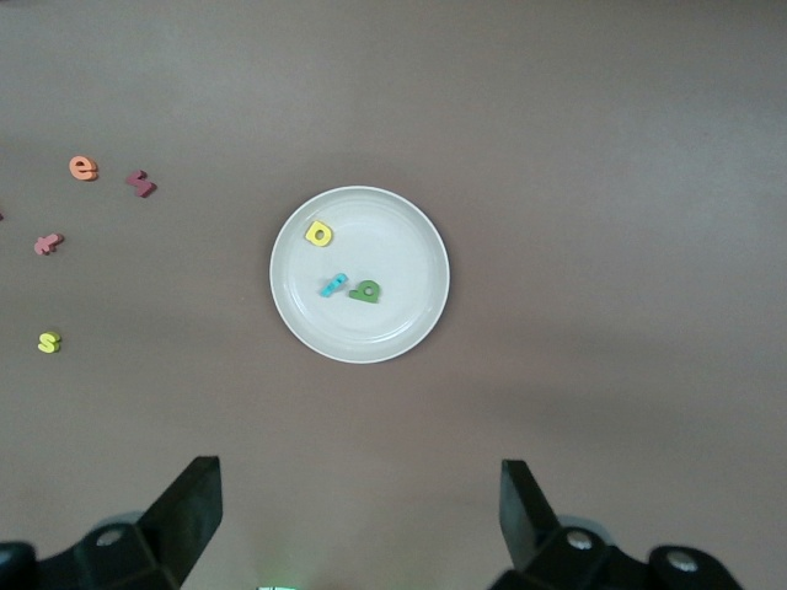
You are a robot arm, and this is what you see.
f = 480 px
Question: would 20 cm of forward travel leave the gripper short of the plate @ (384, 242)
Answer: Yes

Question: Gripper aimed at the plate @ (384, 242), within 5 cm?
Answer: No

